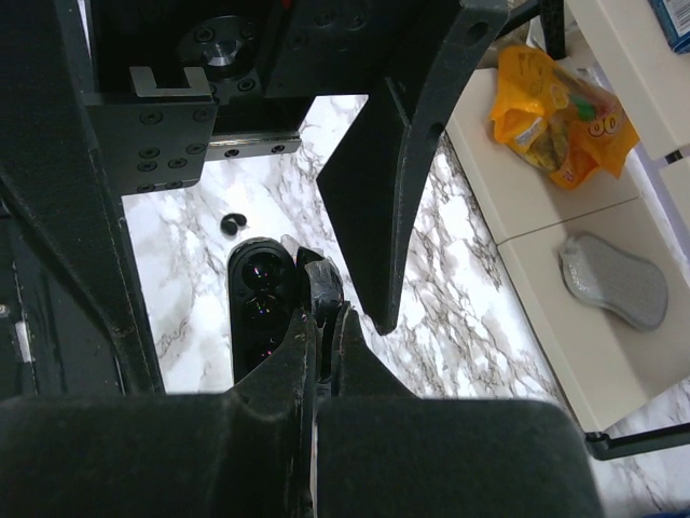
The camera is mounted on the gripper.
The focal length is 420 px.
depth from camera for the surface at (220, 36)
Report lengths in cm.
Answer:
~12.2 centimetres
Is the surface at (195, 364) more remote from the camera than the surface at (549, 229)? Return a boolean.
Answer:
False
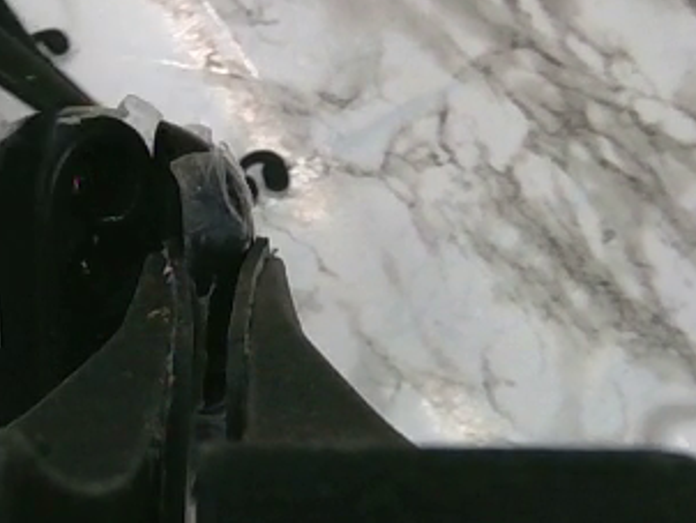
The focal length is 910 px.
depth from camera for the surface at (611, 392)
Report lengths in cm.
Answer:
~41.7 centimetres
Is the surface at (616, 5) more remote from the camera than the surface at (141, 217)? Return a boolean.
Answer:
True
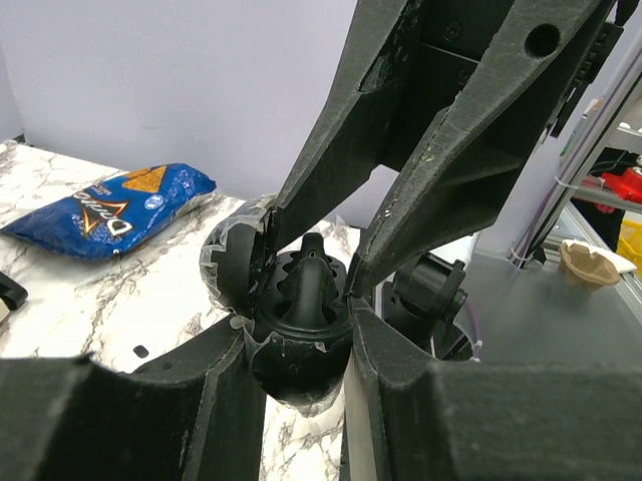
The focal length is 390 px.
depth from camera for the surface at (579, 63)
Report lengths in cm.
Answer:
~11.6 centimetres
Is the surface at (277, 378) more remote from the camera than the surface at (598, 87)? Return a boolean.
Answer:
False
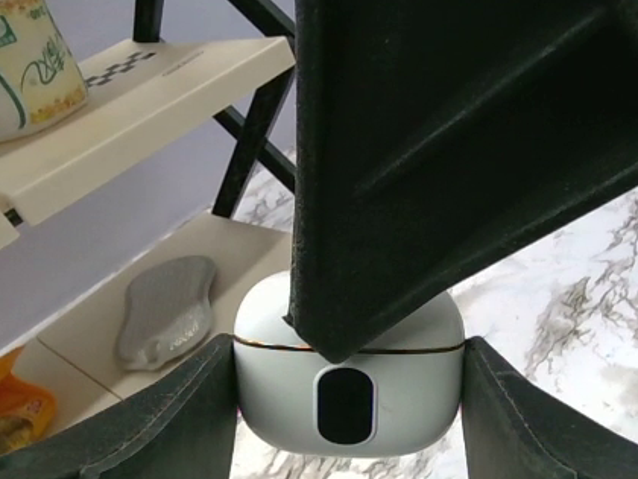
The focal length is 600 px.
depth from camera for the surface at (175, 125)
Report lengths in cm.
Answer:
~41.3 centimetres
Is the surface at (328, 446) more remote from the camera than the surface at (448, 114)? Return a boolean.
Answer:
True
